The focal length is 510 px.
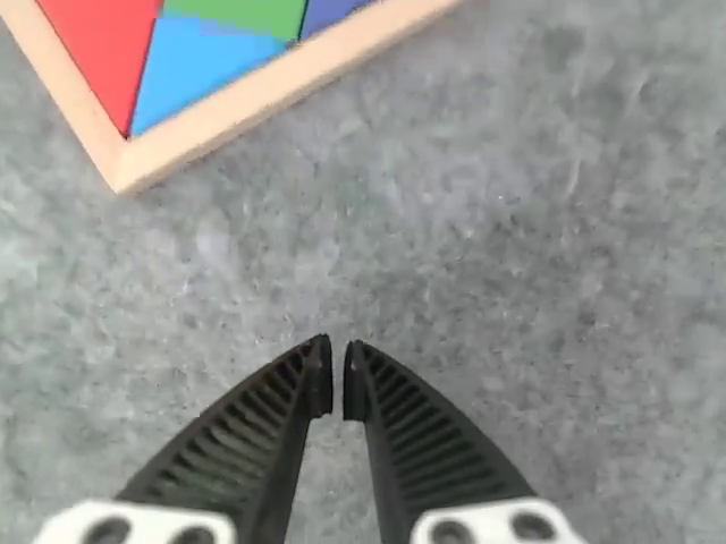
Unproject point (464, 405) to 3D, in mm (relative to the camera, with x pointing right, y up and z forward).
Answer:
(26, -38, 145)

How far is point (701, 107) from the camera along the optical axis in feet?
0.497

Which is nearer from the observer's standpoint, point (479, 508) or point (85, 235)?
point (479, 508)

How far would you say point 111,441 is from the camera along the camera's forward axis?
5.41 inches

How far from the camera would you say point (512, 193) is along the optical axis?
0.481 feet

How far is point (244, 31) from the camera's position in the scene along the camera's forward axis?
13.3cm

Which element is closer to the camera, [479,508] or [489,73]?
[479,508]

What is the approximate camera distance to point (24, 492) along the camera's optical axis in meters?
0.135

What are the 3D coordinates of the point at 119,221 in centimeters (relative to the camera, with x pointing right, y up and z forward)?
(-6.9, 1.4, 13.9)

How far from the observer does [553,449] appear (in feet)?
0.480

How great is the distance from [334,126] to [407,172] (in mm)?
24

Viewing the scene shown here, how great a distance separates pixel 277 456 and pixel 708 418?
0.130 m

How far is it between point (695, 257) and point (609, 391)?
47 millimetres

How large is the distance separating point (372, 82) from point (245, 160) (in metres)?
0.042

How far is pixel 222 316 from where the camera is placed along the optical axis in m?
0.140

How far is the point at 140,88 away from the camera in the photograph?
0.433 feet

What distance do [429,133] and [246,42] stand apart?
2.13 inches

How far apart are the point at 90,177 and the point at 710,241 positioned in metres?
0.177

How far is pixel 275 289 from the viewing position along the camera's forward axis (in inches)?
5.56

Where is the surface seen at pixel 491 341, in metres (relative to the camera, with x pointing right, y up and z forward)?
(0.033, -0.020, 0.145)
